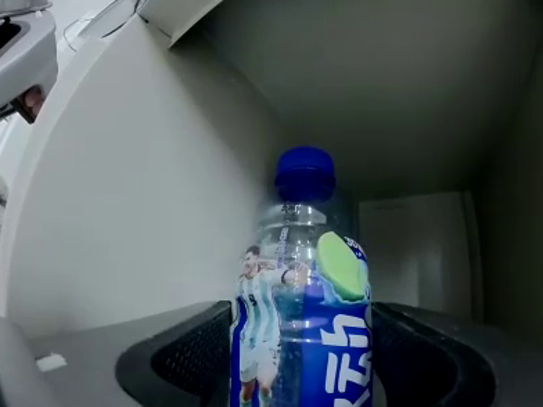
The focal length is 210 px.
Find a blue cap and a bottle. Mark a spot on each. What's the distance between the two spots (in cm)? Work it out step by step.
Blue cap: at (305, 170), depth ≈ 11.0 cm
Bottle: at (280, 382), depth ≈ 6.1 cm
Offset in the image plane ≈ 8.2 cm
Depth offset = 11.0 − 6.1 = 4.9 cm
Distance = √(offset in the image plane² + depth offset²) = √(8.2² + 4.9²) = 9.6 cm
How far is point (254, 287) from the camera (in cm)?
8.0
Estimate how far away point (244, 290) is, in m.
0.083
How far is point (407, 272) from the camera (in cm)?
30.8
